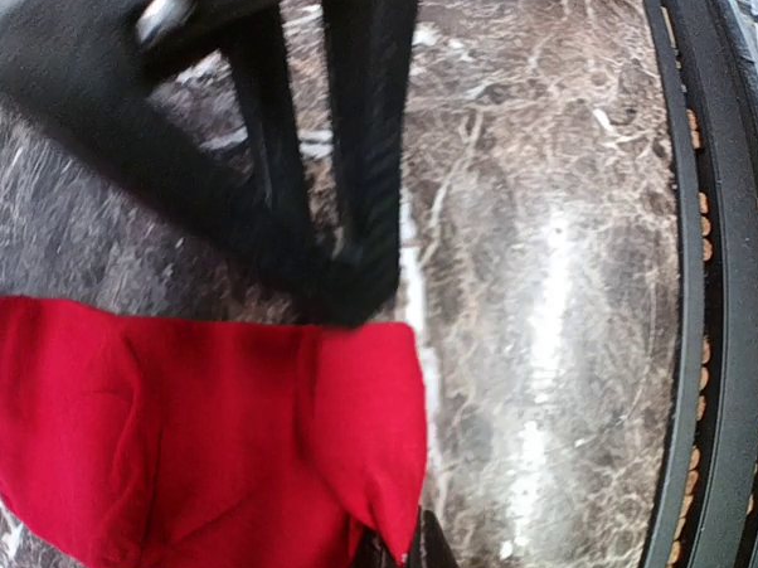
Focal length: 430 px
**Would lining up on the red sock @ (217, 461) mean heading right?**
no

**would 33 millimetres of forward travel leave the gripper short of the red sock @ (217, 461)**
no

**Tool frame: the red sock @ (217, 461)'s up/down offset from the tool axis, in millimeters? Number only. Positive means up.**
4

